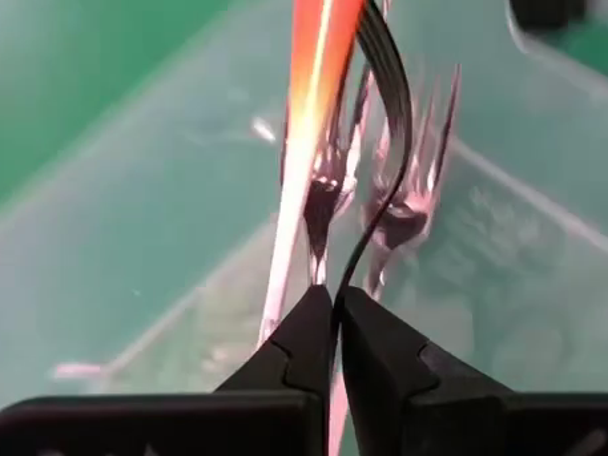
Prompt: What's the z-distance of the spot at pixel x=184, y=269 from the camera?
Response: approx. 20.4 cm

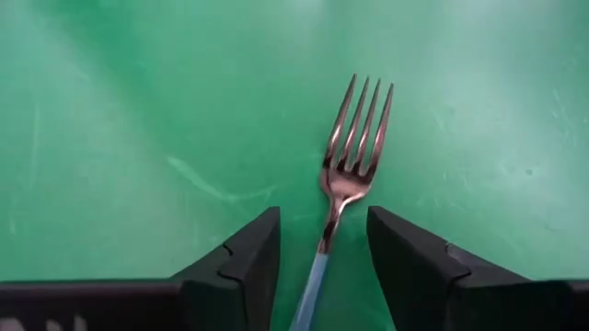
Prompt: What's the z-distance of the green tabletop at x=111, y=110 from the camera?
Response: approx. 13.7 cm

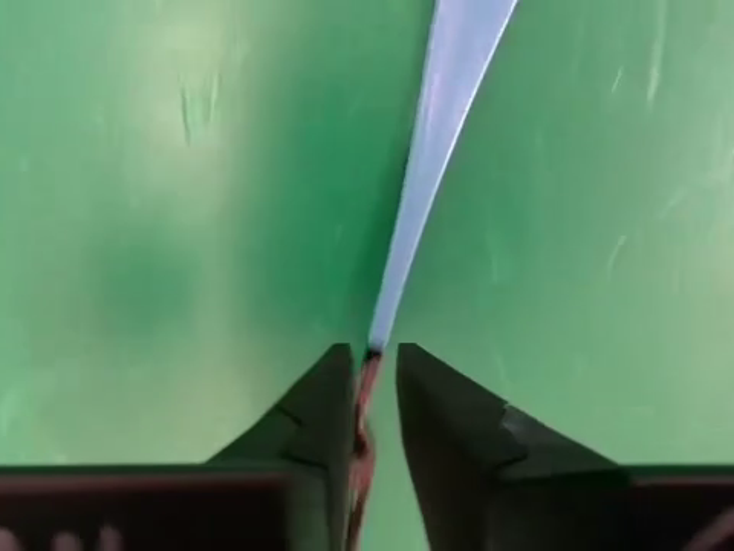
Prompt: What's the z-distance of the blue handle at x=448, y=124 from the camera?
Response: approx. 10.8 cm

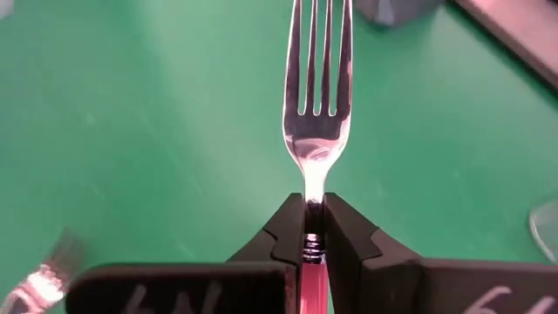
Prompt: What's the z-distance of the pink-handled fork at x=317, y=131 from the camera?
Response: approx. 10.1 cm

